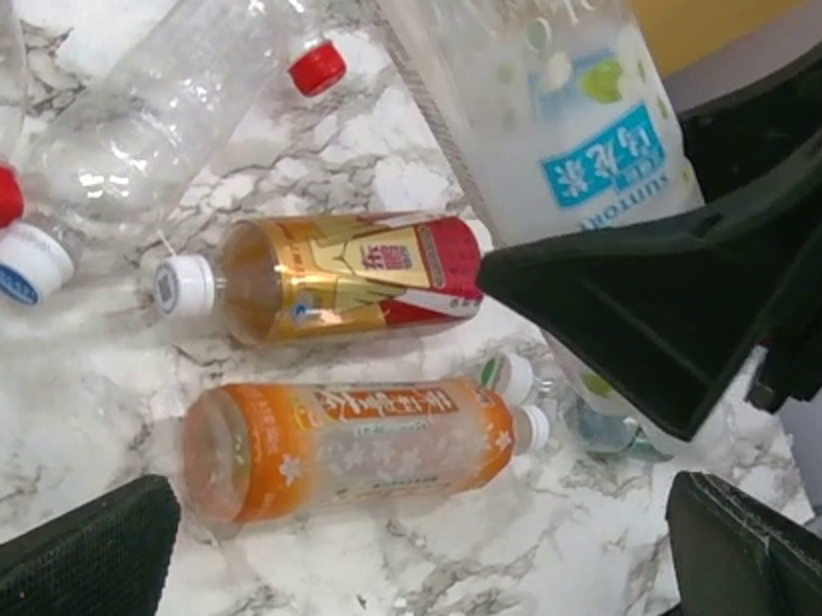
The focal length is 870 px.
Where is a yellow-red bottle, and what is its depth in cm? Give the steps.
Location: (337, 277)
Opposite edges: (317, 217), (323, 341)
Apparent size = sqrt((323 - 317)^2 + (341 - 217)^2) = 124 px
Actual size ≈ 6.3 cm
Depth = focal length * actual size / apparent size = 870 * 6.3 / 124 = 44.2 cm
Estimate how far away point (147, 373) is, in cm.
42.1
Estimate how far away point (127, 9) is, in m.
0.47
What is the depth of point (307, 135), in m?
0.53
